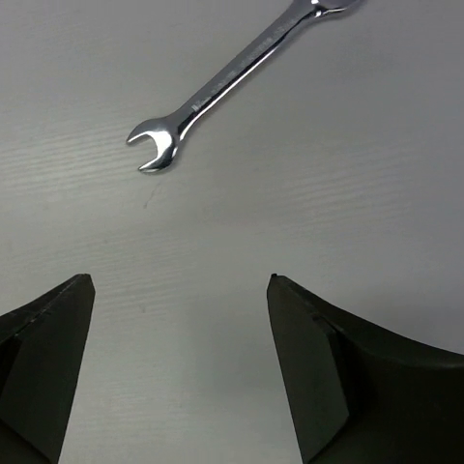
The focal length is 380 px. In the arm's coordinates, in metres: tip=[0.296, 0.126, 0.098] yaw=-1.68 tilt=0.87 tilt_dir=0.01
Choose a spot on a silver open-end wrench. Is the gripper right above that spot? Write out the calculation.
Silver open-end wrench: at (169, 130)
Going straight down, the gripper lands at: (202, 263)
Error right in the picture ≈ -0.021 m
Error up in the picture ≈ 0.086 m
Picture right, in the arm's axes = (cos(yaw), sin(yaw)) = (cos(-1.68), sin(-1.68)) = (-0.109, -0.994)
Picture up, in the arm's axes = (-sin(yaw), cos(yaw)) = (0.994, -0.109)
Move = error right × picture right + error up × picture up = -0.021 × (-0.109, -0.994) + 0.086 × (0.994, -0.109) = (0.088, 0.012) m
New position = tip + move = (0.296, 0.126) + (0.088, 0.012) = (0.384, 0.138) m
Length of the move = √(0.088² + 0.012²) = 0.089 m
Lined up (within 0.02 m)? 0.089 ≥ 0.02, so no
